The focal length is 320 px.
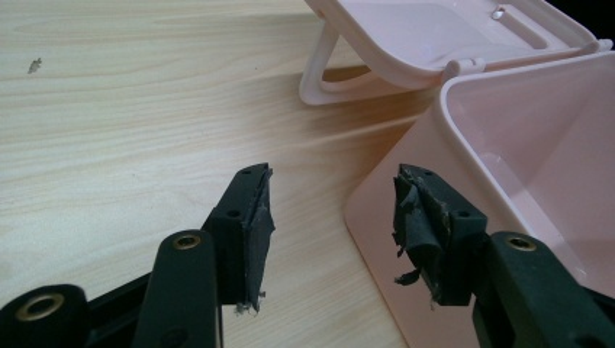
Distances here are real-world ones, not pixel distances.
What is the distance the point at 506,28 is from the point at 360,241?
0.23 m

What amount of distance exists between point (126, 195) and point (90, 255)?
4.1cm

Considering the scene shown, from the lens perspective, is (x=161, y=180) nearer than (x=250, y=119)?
Yes

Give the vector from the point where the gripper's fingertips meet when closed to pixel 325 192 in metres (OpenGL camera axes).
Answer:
(0.005, -0.007, -0.134)

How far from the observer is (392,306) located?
0.21m

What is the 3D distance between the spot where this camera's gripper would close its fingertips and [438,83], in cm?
9.5

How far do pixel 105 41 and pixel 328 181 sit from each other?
21.6 centimetres

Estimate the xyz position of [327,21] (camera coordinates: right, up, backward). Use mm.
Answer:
(12, 95, -194)

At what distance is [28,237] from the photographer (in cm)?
17.7

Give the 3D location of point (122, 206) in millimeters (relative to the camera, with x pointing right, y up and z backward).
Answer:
(-118, -21, -199)

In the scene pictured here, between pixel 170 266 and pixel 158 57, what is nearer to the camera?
pixel 170 266

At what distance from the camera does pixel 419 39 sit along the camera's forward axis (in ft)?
0.76

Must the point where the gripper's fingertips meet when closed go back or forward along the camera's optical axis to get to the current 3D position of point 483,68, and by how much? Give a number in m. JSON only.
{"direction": "forward", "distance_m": 0.042}

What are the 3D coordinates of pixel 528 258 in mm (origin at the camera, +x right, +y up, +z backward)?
(44, -17, -63)

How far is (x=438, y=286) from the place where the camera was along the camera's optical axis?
78mm

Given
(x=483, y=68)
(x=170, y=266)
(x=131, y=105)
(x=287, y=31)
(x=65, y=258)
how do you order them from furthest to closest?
1. (x=287, y=31)
2. (x=131, y=105)
3. (x=65, y=258)
4. (x=483, y=68)
5. (x=170, y=266)

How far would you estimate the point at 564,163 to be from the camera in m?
0.28

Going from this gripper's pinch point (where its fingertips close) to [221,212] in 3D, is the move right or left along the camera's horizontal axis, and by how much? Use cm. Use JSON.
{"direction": "left", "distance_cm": 3.1}

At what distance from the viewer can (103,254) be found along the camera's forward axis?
183mm

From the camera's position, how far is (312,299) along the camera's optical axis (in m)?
0.20

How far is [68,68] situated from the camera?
23.5 centimetres

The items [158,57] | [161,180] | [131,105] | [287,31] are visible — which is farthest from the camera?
[287,31]

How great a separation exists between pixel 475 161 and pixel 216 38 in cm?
25.7

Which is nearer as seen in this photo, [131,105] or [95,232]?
[95,232]

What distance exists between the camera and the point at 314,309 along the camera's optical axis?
0.663 ft

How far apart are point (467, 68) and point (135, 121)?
21.8cm

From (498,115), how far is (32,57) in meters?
0.35
